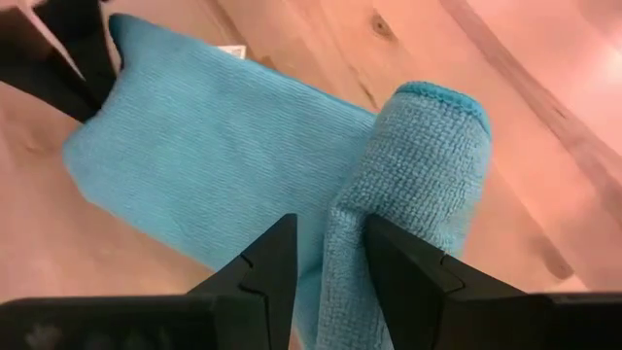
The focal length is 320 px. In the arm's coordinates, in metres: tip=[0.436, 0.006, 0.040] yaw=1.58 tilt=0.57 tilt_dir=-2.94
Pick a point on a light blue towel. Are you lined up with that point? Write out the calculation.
Light blue towel: pixel (408, 185)
Where the gripper would land: (340, 227)
Offset right in the image ~ 0.022 m
Offset up in the image ~ 0.013 m
Image right, in the arm's axes = (cos(yaw), sin(yaw)) = (cos(1.58), sin(1.58)) = (-0.009, 1.000)
Image up, in the arm's axes = (-sin(yaw), cos(yaw)) = (-1.000, -0.009)
Move = offset right * image right + offset up * image up = 0.022 * (-0.009, 1.000) + 0.013 * (-1.000, -0.009) = (-0.013, 0.022) m
Goal = tip + move = (0.436, 0.006) + (-0.013, 0.022) = (0.423, 0.028) m
Distance to move = sqrt((-0.013)**2 + 0.022**2) = 0.026 m
Lined up (within 0.02 m)? 0.026 >= 0.02, so no
